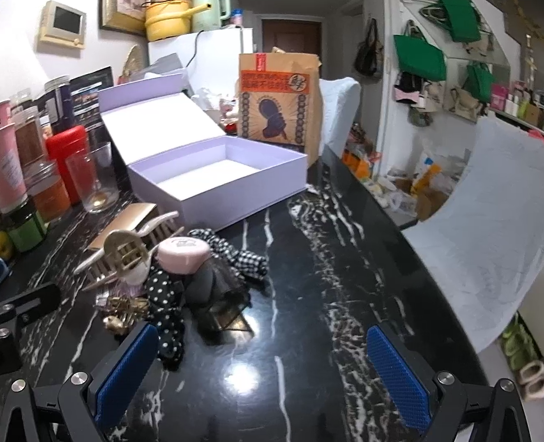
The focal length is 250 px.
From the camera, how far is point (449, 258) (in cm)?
61.6

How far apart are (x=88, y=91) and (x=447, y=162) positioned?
229.6 centimetres

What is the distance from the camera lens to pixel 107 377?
0.191 ft

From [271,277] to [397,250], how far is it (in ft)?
0.52

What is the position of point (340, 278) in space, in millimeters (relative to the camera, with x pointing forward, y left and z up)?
(242, -69, -56)

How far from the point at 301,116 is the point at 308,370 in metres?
0.41

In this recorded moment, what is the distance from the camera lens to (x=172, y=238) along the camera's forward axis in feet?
0.74

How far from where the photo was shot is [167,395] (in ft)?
0.45

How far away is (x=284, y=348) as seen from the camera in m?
0.18

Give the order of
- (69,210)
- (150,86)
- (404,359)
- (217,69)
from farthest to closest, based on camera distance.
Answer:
1. (217,69)
2. (150,86)
3. (69,210)
4. (404,359)

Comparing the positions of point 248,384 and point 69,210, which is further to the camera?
point 69,210

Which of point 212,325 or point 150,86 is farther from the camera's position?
point 150,86

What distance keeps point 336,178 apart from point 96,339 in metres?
0.45

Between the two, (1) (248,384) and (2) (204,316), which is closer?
(1) (248,384)

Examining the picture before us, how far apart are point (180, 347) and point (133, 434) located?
80 millimetres

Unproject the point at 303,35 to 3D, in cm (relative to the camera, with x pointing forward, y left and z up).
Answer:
(312.4, -50.4, 288.7)

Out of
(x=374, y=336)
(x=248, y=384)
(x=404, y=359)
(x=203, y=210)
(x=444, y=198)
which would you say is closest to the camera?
(x=404, y=359)

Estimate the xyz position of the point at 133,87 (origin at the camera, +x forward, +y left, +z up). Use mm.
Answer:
(472, 317, 325)

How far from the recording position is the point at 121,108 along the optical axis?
0.47 metres

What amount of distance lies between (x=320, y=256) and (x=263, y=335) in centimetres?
11.5

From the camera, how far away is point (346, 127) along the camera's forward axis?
0.74 meters

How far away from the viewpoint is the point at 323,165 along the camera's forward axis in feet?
1.71

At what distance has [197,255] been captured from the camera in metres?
0.21
